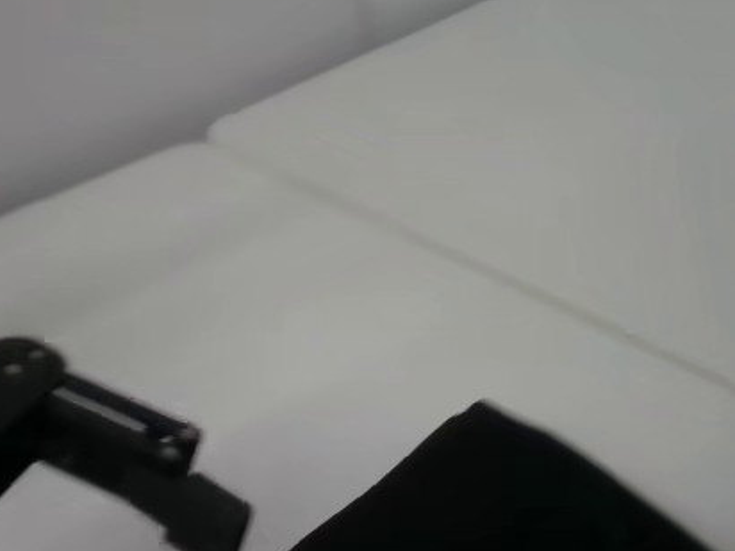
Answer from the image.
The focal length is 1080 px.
Measure how far the surface at (564, 223) and the surface at (84, 218) are from each other. -> 32.0 centimeters
How much extra depth does the surface at (84, 218) have over the surface at (586, 250)? -> 15.6 centimeters
From where this photo was taken, how far away is the surface at (545, 100)? -> 73.9 centimeters
what depth is the surface at (182, 29) at -> 82.2 centimeters
Along the viewing direction, how far away is the surface at (564, 223)? -> 59.0 centimeters
how far is it the surface at (664, 213) to the surface at (545, 100) -> 18.5 centimeters
So how far away from us is the surface at (664, 213) in this picture? -> 57.9 centimeters
Q: distance between the surface at (213, 362) and the surface at (182, 29)? -> 36.8 centimeters
